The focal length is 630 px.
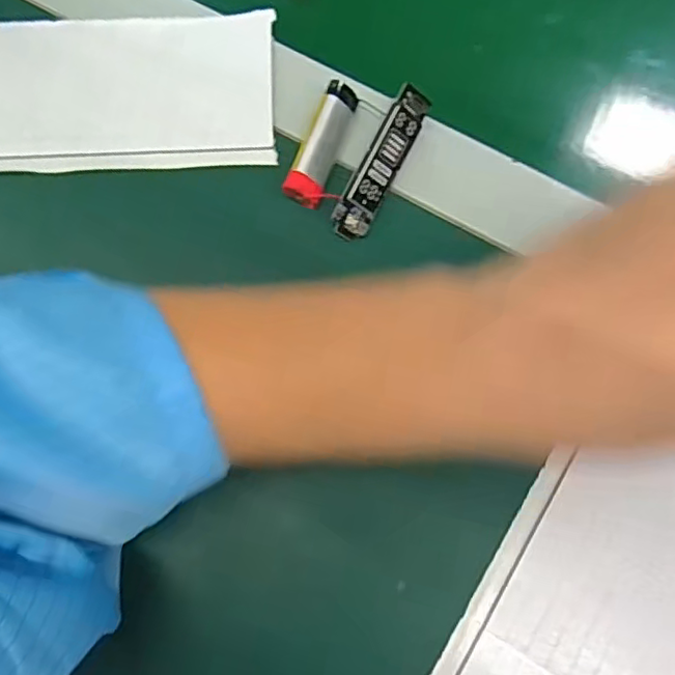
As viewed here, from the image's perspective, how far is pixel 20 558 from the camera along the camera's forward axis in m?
0.173

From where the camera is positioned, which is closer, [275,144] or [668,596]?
[668,596]

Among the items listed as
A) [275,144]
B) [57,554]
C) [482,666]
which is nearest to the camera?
[57,554]

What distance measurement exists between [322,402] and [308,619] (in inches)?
4.24

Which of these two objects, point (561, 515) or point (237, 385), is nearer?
point (237, 385)

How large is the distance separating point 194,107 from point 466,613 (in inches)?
9.38

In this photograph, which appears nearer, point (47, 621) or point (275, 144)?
point (47, 621)

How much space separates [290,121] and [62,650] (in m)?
0.219

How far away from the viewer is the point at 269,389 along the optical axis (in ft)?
0.577

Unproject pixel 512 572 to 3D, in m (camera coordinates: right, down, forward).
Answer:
(0.065, 0.087, 0.240)

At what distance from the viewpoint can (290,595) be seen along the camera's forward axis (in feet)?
0.792

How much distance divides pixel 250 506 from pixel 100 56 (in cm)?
21.3

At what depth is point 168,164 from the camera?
0.905 feet

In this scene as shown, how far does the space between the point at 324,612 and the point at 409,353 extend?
12.1 cm

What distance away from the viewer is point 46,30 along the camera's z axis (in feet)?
0.926

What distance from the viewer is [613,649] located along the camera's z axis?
9.22 inches

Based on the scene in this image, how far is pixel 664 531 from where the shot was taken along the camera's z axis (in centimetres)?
24.2

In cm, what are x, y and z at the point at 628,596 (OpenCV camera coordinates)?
(10.6, 9.5, 23.8)

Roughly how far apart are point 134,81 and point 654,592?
299 mm

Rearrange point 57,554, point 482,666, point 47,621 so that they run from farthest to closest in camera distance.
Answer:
point 482,666 > point 57,554 > point 47,621

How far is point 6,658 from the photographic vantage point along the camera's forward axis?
145mm

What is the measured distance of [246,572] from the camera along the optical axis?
0.787 ft

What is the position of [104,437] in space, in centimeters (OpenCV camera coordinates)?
(-6.4, 2.7, 16.9)
